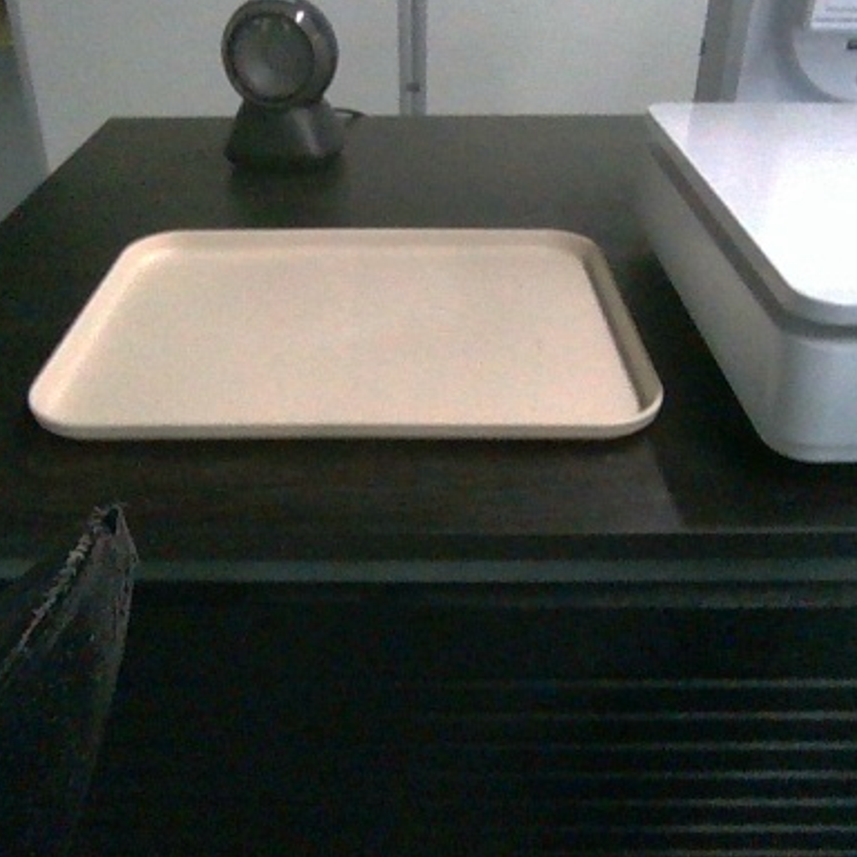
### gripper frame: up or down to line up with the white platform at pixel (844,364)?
In the tool frame, pointing straight at the white platform at pixel (844,364) requires the gripper to move down.

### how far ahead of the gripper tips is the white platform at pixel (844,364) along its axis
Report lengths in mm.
The white platform at pixel (844,364) is 221 mm ahead.

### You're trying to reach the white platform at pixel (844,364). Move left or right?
That's right.

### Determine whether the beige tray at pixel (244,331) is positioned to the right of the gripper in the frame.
nope

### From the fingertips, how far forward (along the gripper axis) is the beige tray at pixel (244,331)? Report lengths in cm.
Looks like 36.1 cm.

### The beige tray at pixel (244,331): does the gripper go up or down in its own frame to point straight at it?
In the gripper frame, pointing straight at the beige tray at pixel (244,331) requires the gripper to move down.

